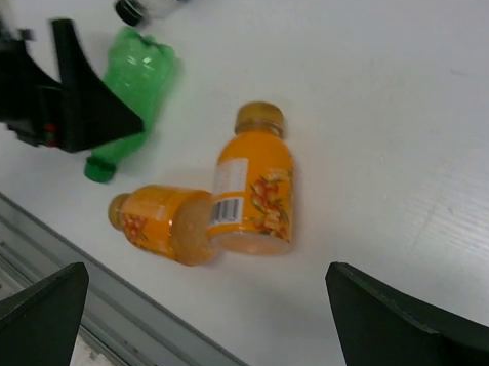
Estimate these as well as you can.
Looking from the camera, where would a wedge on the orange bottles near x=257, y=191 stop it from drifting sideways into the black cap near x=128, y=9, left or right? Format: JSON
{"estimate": "left"}
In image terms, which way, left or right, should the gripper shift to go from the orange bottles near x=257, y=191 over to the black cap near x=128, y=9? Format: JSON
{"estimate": "left"}
